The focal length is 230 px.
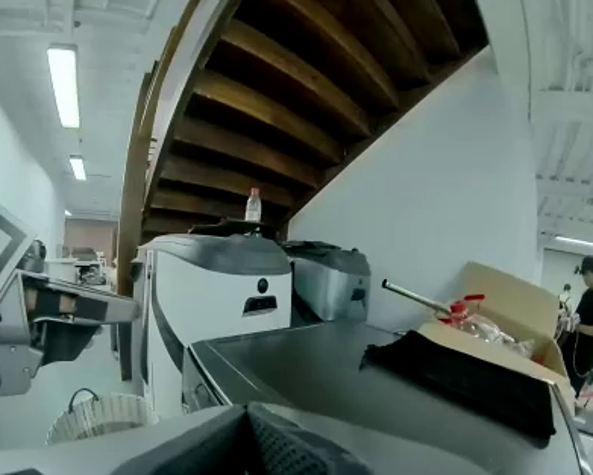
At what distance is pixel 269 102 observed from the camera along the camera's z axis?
4.169 feet

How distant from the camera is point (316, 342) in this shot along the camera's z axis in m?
0.464

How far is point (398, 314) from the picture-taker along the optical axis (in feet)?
4.709

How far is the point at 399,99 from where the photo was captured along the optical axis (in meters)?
1.481

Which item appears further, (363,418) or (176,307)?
(176,307)

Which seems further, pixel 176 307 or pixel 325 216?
pixel 325 216

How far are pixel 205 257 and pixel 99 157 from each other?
3.909 m

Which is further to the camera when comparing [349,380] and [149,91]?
[149,91]

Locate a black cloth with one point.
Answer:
[466, 375]

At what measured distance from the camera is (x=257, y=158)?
1490 millimetres

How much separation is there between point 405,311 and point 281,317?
977 millimetres

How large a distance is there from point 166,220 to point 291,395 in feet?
5.688

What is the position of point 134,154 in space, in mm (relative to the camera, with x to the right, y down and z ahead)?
(-1069, -631, 1342)

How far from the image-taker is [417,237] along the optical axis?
1431 millimetres

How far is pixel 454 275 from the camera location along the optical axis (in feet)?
4.185

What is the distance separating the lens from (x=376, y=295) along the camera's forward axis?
1.543 metres

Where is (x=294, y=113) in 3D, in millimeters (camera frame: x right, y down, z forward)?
(9, -773, 1410)

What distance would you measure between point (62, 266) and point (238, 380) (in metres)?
4.331
